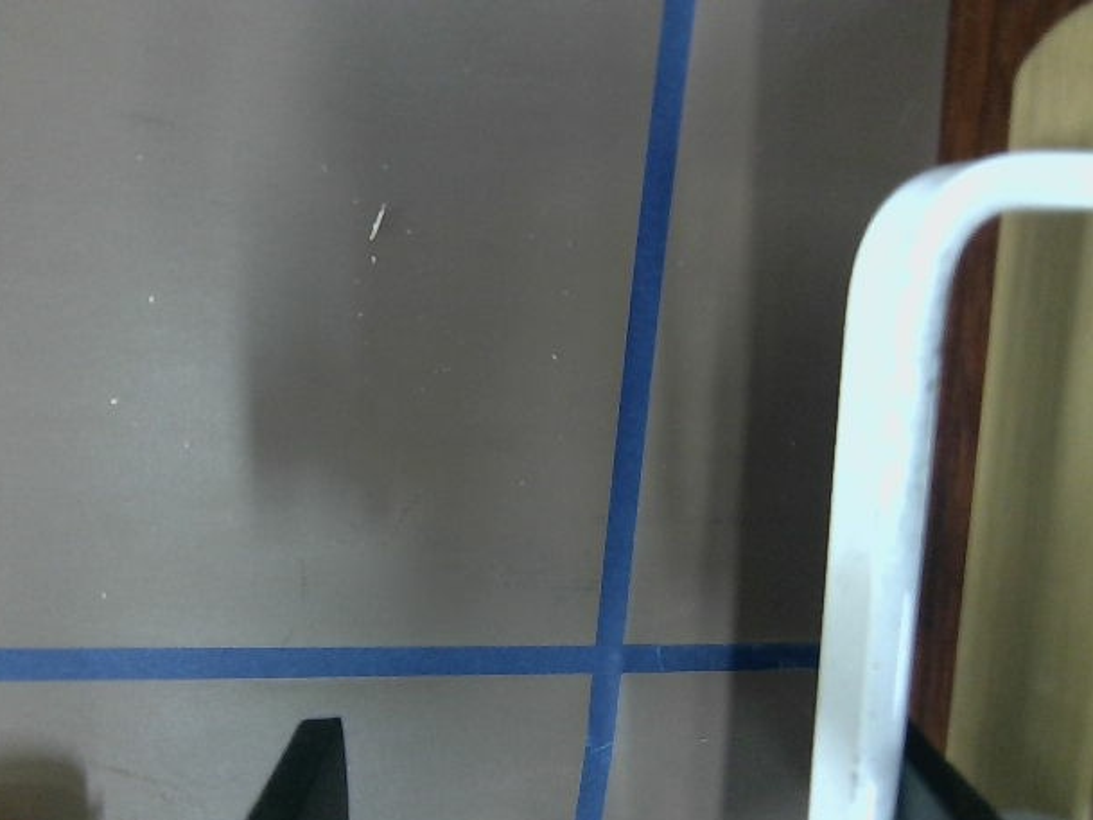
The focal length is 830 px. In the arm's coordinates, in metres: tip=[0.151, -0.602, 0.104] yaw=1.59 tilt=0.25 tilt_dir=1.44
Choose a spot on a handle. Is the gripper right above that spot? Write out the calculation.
Handle: pixel (873, 539)
Going straight down, the gripper lands at: (485, 565)
Offset right in the picture ≈ 0.039 m
Offset up in the picture ≈ 0.042 m
Picture right, in the arm's axes = (cos(yaw), sin(yaw)) = (cos(1.59), sin(1.59)) = (-0.019, 1.000)
Picture up, in the arm's axes = (-sin(yaw), cos(yaw)) = (-1.000, -0.019)
Move = offset right × picture right + offset up × picture up = 0.039 × (-0.019, 1.000) + 0.042 × (-1.000, -0.019) = (-0.043, 0.038) m
Target = tip + move = (0.151, -0.602) + (-0.043, 0.038) = (0.108, -0.564) m
Length of the move = √((-0.043)² + 0.038²) = 0.057 m
Lined up (within 0.02 m)? 0.057 ≥ 0.02, so no
